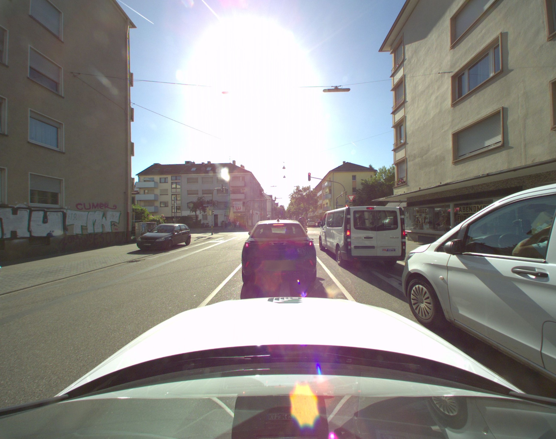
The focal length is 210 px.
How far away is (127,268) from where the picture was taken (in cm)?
725

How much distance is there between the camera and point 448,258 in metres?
2.57

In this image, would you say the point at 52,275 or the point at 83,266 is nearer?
the point at 52,275

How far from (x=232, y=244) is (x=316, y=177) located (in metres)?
13.0

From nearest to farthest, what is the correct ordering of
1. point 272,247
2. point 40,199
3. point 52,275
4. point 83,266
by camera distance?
point 272,247
point 52,275
point 83,266
point 40,199

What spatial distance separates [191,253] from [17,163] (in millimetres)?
7701

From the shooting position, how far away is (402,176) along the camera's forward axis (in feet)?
48.7

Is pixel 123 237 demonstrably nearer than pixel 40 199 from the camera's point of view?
No

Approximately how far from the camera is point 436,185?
9.65m

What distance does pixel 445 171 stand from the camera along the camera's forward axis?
10.6 metres

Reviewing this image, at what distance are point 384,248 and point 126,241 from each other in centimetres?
1599

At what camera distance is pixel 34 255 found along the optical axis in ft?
29.9

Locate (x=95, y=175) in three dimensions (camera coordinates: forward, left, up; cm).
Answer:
(1209, 1081, 245)

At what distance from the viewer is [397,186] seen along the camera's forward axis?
49.2 ft

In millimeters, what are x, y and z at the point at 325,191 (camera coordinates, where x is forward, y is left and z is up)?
(48608, -10283, 6127)

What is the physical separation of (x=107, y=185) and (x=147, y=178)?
1542 inches

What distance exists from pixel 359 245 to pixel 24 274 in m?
10.4

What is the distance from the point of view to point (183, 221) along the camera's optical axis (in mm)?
40612

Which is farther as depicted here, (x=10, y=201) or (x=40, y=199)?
(x=40, y=199)

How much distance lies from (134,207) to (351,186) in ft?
135

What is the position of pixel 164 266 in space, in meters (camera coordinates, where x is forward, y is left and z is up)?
(7.21, 4.06, -1.66)

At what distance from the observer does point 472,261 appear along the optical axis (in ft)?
7.41

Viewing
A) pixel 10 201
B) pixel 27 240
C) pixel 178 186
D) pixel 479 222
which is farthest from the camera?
pixel 178 186
